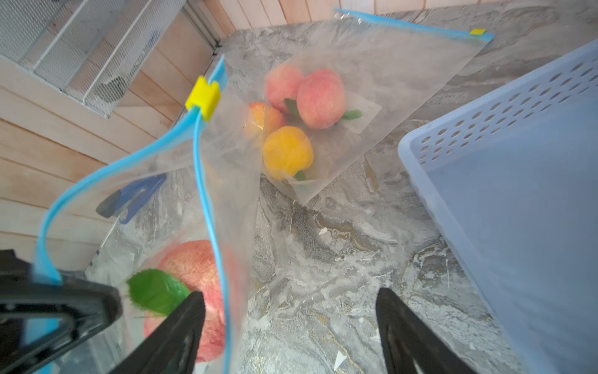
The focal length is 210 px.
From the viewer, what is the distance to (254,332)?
0.921ft

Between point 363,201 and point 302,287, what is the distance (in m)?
0.133

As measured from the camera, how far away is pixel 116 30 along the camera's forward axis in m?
0.438

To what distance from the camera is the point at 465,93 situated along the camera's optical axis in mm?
265

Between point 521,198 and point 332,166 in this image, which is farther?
point 332,166

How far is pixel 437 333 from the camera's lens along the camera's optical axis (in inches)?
7.94

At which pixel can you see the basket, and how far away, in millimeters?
(485, 155), 231 millimeters

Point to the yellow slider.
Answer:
(203, 97)

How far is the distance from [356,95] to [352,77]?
1.54 inches

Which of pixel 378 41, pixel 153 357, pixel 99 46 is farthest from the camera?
pixel 99 46

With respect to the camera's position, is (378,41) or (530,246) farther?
(378,41)

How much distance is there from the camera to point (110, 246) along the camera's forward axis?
49.8 centimetres

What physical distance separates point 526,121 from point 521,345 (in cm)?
19.5

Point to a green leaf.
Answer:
(155,291)

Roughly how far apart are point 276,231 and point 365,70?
0.935ft

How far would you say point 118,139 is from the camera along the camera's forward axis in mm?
560

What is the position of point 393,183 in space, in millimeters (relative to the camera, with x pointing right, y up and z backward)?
(136, 1, -267)

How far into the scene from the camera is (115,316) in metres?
0.094

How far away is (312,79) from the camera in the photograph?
0.305 meters

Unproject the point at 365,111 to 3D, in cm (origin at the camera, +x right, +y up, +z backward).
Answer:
(12.0, 10.4, -32.0)
